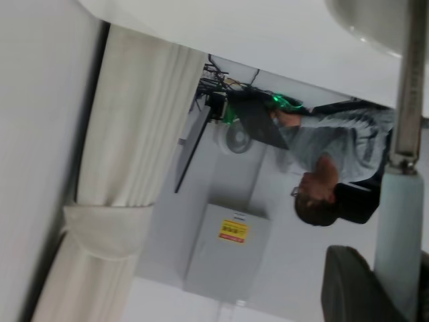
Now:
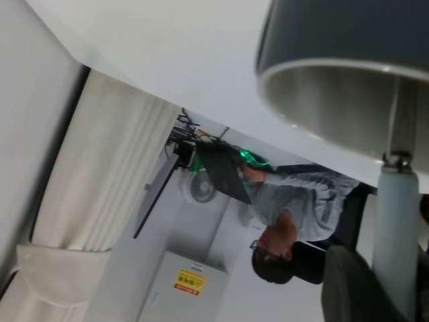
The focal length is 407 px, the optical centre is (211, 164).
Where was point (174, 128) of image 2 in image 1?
[202, 79]
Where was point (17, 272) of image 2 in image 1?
[66, 231]
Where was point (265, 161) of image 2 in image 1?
[299, 103]
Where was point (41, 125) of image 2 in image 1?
[70, 87]
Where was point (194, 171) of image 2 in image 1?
[228, 122]
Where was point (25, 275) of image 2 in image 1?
[75, 234]
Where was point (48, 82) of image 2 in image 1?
[70, 42]
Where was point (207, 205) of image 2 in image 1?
[244, 155]
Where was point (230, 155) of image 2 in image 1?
[263, 102]
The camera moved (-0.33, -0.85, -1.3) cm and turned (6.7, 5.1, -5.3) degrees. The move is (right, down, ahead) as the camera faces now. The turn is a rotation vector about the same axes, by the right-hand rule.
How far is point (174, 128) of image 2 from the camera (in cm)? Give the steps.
Match in image 1: (202, 79)
Lens distortion: small
With the camera's turn undone = (202, 79) rotated by (-6.7, -5.1, 5.3) degrees = (172, 125)
Shift in y = 125 - 128 = -3 px, too small to triangulate
Depth by eye ~ 173.5 cm
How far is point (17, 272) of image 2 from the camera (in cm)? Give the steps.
Match in image 1: (66, 231)
Lens distortion: small
With the camera's turn undone = (66, 231) rotated by (-6.7, -5.1, 5.3) degrees = (11, 268)
Shift in x = 11 - 17 = -6 px, too small to triangulate
Depth by eye ~ 78.3 cm
